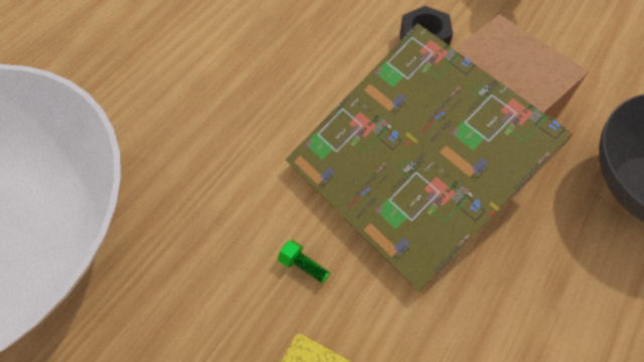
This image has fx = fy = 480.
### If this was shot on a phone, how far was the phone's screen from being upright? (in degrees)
61

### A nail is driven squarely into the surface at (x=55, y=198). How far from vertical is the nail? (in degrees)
5

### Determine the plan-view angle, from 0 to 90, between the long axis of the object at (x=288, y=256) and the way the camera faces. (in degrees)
53

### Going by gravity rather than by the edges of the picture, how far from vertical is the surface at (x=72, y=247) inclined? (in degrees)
58

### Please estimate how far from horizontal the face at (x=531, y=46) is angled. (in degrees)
0

